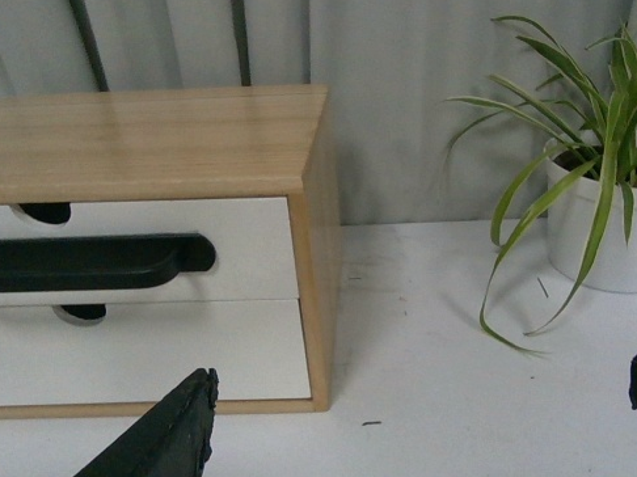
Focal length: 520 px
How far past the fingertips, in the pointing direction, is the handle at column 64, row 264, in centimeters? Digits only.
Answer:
20.7
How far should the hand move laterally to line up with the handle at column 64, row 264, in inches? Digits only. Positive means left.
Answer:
+7.9
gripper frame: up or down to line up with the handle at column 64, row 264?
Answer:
down
